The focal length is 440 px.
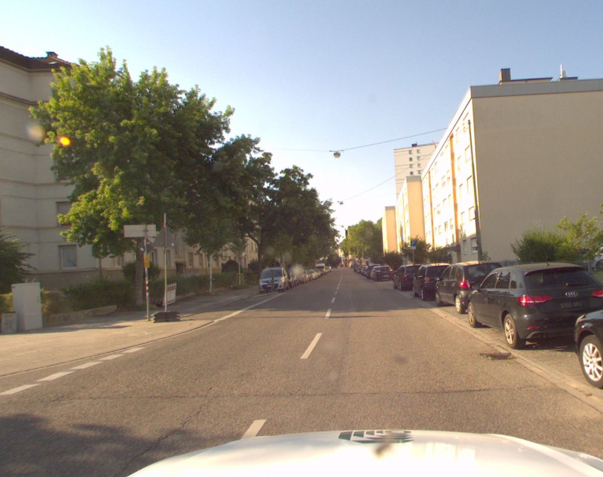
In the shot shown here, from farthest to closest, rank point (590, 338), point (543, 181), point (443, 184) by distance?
point (443, 184)
point (543, 181)
point (590, 338)

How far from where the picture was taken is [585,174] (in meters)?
34.4

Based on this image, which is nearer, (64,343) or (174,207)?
(64,343)

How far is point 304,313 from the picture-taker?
51.6 feet

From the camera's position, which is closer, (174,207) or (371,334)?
(371,334)

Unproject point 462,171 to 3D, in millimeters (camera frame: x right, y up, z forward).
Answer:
(15948, 6482, 41783)

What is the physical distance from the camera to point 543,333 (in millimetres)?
6624

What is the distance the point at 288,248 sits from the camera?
199ft

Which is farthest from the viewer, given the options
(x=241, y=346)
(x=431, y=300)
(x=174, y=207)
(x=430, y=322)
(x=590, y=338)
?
(x=174, y=207)

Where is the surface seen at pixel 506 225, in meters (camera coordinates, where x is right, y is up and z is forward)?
(17.46, 1.12, 35.27)

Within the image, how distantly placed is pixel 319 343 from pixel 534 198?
107ft

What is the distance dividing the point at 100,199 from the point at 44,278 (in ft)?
53.7

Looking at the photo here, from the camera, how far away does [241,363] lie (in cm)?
748

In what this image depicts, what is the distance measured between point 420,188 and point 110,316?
61.7m

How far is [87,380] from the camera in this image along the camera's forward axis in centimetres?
694

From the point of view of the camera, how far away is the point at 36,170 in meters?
34.2

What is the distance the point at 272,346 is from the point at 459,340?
384cm

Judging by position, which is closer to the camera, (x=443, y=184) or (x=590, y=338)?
(x=590, y=338)

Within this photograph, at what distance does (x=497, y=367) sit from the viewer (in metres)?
6.11

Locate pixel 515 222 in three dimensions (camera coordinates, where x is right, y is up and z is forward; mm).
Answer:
(18230, 1409, 35172)

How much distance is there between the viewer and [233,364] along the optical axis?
744 centimetres

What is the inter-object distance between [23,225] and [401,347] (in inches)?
1268

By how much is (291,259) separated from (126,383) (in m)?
67.6
